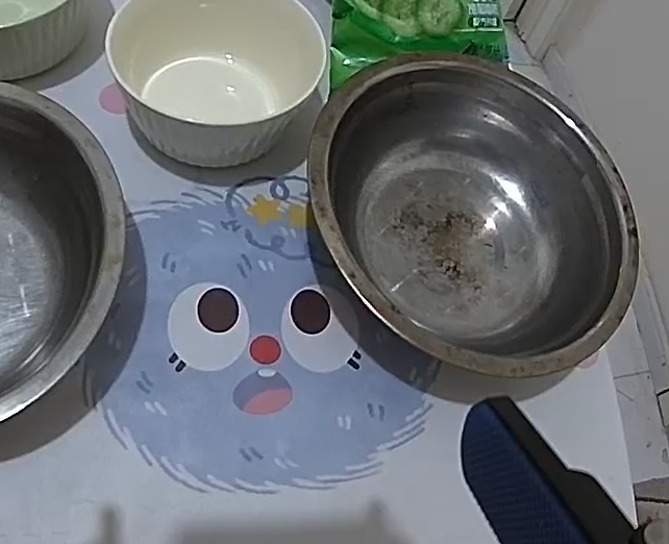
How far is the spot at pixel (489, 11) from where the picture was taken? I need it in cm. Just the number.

37.7

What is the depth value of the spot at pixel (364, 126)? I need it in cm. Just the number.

34.0

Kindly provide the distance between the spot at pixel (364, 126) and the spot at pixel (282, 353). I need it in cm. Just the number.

12.8

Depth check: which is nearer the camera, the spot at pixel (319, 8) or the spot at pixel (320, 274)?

spot at pixel (320, 274)

